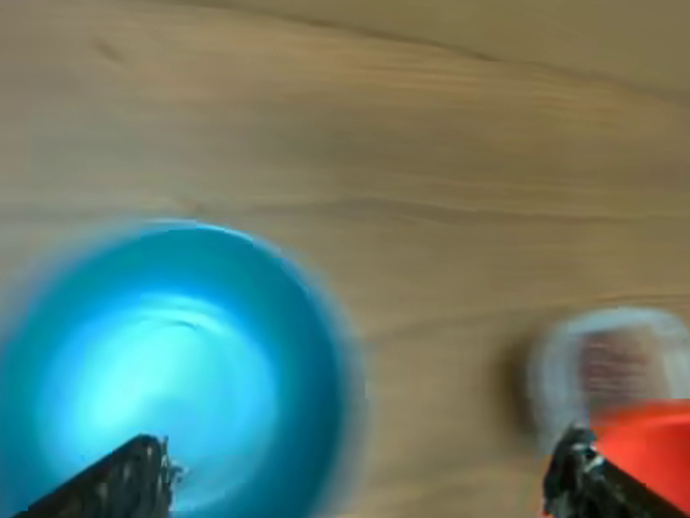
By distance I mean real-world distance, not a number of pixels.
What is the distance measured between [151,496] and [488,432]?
0.401 m

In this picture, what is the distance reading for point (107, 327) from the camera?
0.991ft

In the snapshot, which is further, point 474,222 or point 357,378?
point 474,222

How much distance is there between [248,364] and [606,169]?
0.469 metres

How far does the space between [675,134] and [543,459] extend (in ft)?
1.541

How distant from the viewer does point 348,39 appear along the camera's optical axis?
48.6 centimetres

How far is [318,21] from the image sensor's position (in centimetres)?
47.1

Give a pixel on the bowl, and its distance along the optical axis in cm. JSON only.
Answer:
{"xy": [157, 390], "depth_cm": 31.1}

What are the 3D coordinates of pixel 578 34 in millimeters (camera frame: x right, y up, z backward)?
(227, 219, -546)

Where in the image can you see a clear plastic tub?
(620, 362)

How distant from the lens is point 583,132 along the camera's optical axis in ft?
2.003

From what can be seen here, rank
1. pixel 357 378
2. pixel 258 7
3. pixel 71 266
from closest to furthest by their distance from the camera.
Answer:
1. pixel 71 266
2. pixel 357 378
3. pixel 258 7

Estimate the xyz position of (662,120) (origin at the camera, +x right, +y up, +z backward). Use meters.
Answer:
(0.397, 0.173, -0.694)

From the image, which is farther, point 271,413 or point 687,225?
point 687,225

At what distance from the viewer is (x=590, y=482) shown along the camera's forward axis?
81mm

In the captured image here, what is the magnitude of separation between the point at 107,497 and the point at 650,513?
0.069m

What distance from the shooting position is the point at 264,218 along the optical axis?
0.407 metres

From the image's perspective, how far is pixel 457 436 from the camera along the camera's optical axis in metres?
0.435

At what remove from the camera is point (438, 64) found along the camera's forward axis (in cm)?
52.9
